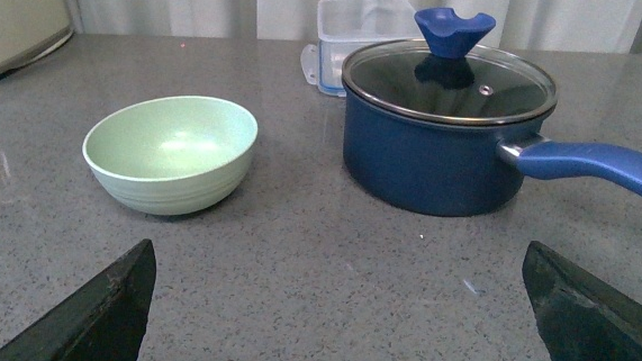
Tell me if the gripper is on the right or left side of the green bowl at (166, 156) as shown in the photo.
right

For the green bowl at (166, 156), the stationary target, which direction must the long handle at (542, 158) be moved horizontally in the image?
left

